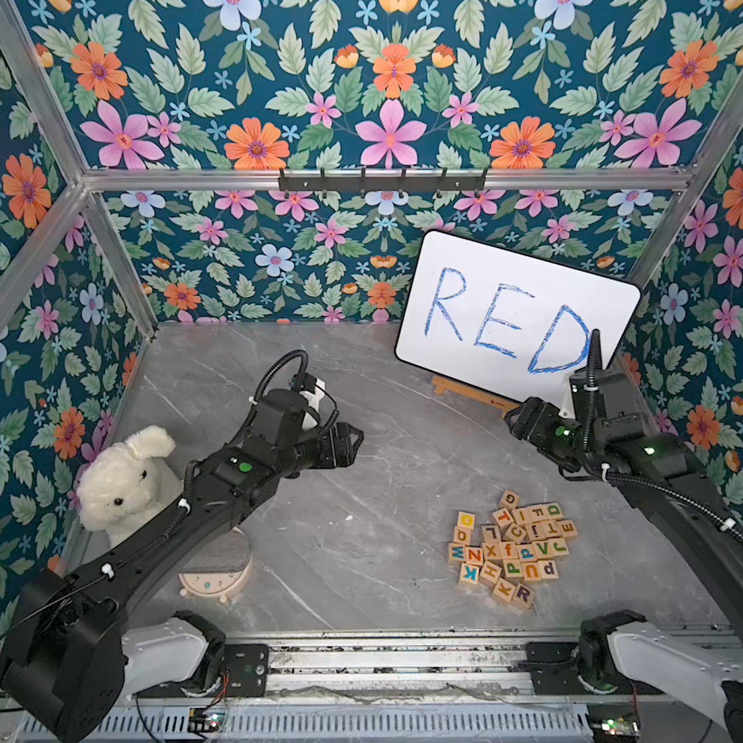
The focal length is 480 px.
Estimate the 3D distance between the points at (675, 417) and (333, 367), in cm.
75.8
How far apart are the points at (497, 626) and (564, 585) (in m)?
0.140
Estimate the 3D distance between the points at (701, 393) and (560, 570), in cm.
46.5
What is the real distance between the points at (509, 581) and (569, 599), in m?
0.111
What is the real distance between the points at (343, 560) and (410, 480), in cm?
20.1
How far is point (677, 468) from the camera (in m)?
0.516
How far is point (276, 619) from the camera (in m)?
0.806
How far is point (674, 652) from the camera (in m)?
0.553
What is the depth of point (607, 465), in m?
0.543
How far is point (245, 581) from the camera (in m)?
0.826
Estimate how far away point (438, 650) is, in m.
0.780
